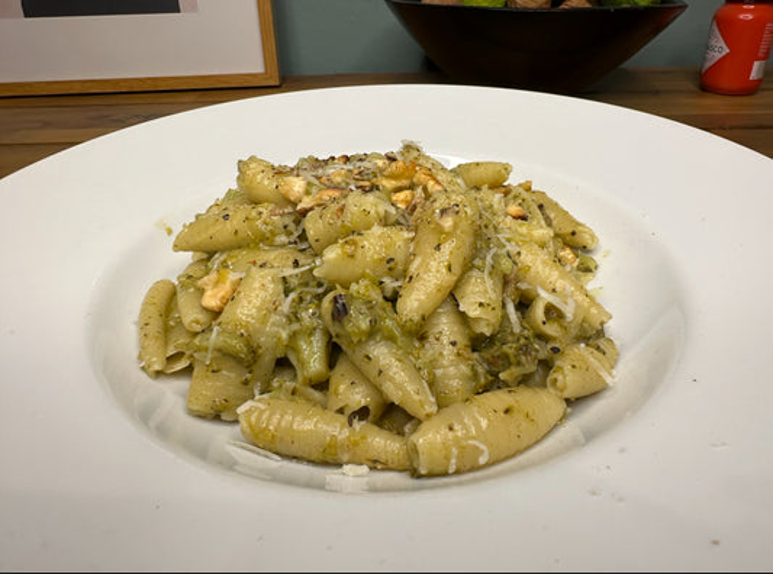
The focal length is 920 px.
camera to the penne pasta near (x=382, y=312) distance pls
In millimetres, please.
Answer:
269
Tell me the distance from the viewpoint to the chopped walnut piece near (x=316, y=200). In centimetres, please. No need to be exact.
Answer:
30
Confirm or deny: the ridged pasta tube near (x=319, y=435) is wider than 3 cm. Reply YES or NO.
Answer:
NO
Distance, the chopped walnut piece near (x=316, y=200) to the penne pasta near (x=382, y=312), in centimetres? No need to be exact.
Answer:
5
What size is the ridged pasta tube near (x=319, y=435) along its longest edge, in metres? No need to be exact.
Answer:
0.05
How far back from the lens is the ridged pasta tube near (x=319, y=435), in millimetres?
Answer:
256
